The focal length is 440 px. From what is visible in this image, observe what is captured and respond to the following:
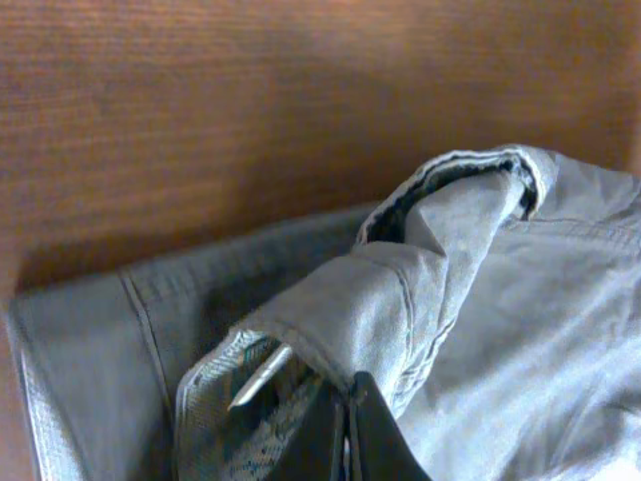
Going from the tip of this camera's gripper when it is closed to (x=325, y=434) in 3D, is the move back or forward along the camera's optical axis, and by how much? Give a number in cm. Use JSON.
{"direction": "back", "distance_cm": 2.9}

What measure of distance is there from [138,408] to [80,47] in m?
0.140

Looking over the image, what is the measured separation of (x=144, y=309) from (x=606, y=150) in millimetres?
354

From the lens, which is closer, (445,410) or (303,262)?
(303,262)

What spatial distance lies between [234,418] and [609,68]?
35.9cm

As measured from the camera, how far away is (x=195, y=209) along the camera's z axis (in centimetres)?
18.9

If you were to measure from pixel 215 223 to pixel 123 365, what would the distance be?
0.223 ft

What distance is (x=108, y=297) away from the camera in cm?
17.6

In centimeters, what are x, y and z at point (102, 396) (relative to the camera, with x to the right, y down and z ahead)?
(-8.6, 6.1, 17.6)

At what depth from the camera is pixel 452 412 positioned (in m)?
0.251

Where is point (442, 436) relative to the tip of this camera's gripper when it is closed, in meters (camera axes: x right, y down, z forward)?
(0.066, 0.081, 0.155)

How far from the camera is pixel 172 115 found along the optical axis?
17.9 cm

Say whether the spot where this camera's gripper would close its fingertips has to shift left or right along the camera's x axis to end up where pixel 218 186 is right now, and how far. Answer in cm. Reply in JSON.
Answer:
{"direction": "left", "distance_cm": 5.0}

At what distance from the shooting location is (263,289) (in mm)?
205

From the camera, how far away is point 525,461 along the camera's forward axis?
29.1 centimetres

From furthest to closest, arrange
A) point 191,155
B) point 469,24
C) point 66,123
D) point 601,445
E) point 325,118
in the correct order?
point 601,445 > point 469,24 > point 325,118 > point 191,155 > point 66,123

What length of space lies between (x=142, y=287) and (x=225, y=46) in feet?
0.347

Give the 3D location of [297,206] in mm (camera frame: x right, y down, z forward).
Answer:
(-11, -17, 212)

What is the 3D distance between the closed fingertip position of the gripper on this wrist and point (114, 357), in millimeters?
121

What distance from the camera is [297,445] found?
0.064m

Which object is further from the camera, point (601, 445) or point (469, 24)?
point (601, 445)

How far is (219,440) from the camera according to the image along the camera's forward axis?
0.612 feet

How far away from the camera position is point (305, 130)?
20.7 centimetres

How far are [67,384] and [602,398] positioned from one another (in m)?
0.350

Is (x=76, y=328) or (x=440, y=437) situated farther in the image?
(x=440, y=437)

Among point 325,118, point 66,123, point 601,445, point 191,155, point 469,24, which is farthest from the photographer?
point 601,445

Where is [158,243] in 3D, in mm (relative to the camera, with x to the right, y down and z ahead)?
(-67, 1, 185)
